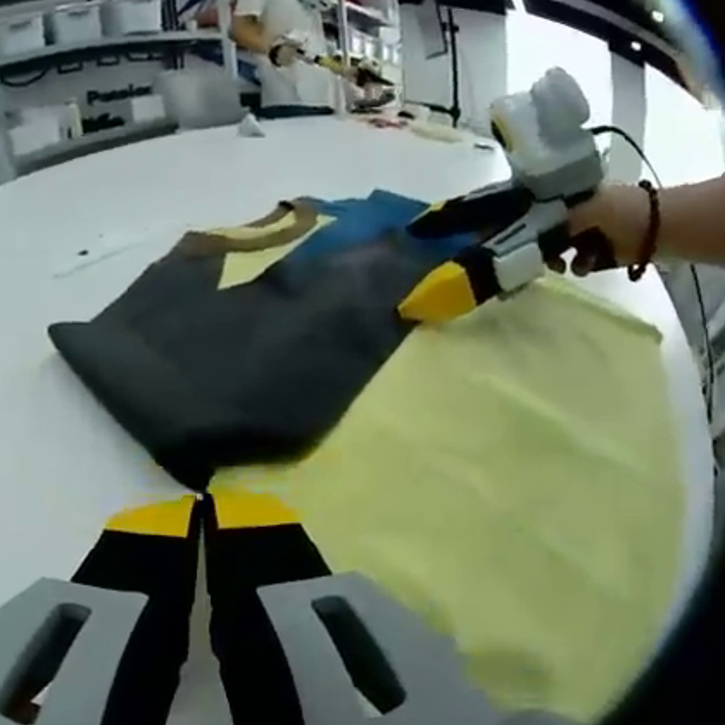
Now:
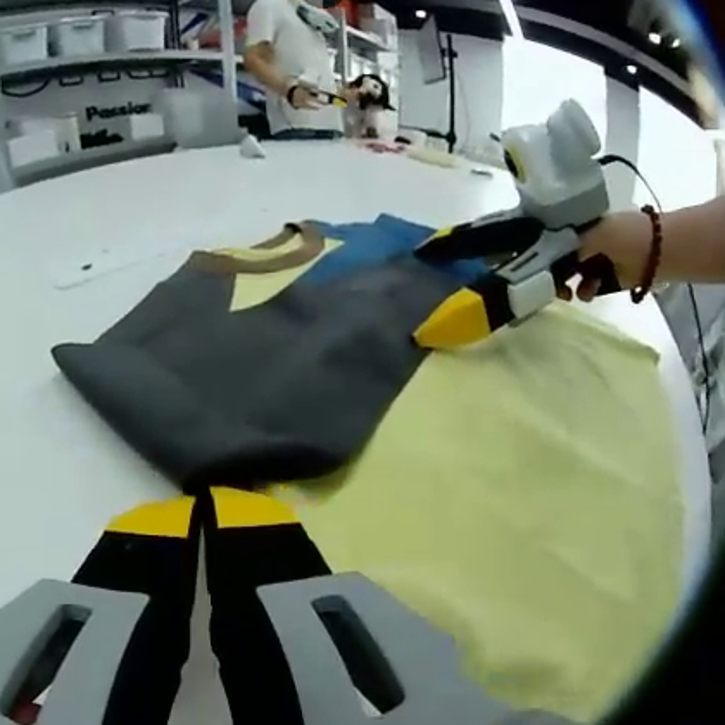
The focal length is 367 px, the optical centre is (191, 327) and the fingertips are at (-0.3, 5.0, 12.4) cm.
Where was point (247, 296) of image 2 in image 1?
[236, 273]
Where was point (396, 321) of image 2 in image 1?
[382, 296]
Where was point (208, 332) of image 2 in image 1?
[197, 310]
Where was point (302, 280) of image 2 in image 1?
[292, 257]
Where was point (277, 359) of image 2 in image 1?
[262, 336]
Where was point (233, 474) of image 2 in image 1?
[216, 453]
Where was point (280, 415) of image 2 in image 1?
[262, 391]
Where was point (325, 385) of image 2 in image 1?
[308, 361]
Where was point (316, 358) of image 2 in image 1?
[301, 333]
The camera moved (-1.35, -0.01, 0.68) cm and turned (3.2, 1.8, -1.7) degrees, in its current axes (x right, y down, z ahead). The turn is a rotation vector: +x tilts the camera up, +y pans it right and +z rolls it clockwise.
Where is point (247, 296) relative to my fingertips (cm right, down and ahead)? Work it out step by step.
Match in image 1: (236, 273)
Lens distortion: small
Corrected for the turn = (236, 273) rotated by (-3.2, -1.8, 1.7) degrees = (225, 295)
Parallax in x = 225 - 247 = -22 px
Pixels from centre = 225 - 191 = 34 px
Depth = (focal length * move right - pixels from centre * move ahead) / parallax = (367 * (-1.35) - 34 * 0.68) / (-22) = (-495.45 - 23.12) / (-22) = -518.57 / (-22) = 23.6 cm
Right of the camera = (x - centre x) * depth / focal length = (247 - 191) * 23.6 / 367 = 3.6 cm
Down from the camera = (y - centre y) * depth / focal length = (296 - 327) * 23.6 / 367 = -2.0 cm
From the fingertips = (right, down, depth) - fingertips = (3.6, -2.0, 23.6) - (-0.3, 5.0, 12.4) = (3.9, -7.0, 11.2) cm
Between the fingers? no
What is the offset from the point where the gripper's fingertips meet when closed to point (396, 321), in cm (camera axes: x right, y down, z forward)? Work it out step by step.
Match in image 1: (382, 296)
Lens distortion: too large to triangulate
Depth ≈ 20.2 cm
Right of the camera ≈ 12.7 cm
Down from the camera ≈ -0.3 cm
From the fingertips = (right, down, depth) - fingertips = (12.7, -0.3, 20.2) - (-0.3, 5.0, 12.4) = (13.0, -5.3, 7.8) cm
Between the fingers? no
